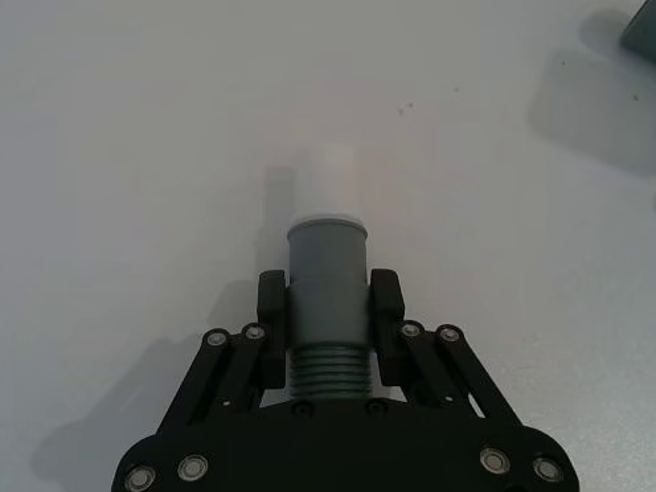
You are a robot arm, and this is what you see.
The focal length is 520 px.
white-tipped grey tube (x, y): (327, 257)
the spot at pixel (620, 78) depth value (metres): 0.27
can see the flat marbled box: false
